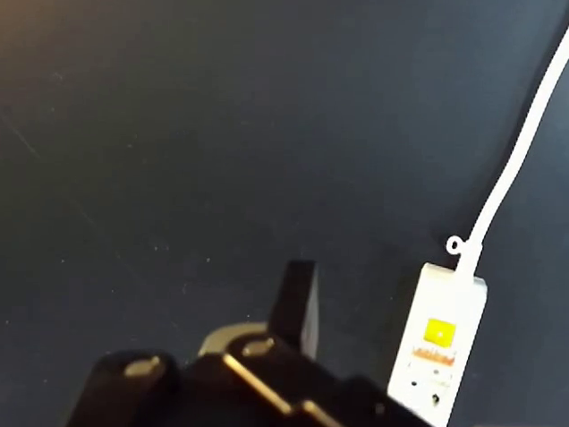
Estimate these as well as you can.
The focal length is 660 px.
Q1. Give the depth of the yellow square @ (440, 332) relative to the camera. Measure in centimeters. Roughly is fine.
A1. Around 48 cm.

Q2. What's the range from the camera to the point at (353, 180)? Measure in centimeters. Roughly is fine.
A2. 50 cm.

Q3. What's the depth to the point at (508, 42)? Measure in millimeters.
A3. I'd estimate 450 mm.

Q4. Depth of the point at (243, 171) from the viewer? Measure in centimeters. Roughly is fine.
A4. 52 cm.

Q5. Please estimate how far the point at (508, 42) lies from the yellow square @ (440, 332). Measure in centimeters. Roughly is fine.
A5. Looks like 22 cm.

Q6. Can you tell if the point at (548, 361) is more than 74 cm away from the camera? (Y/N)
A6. N

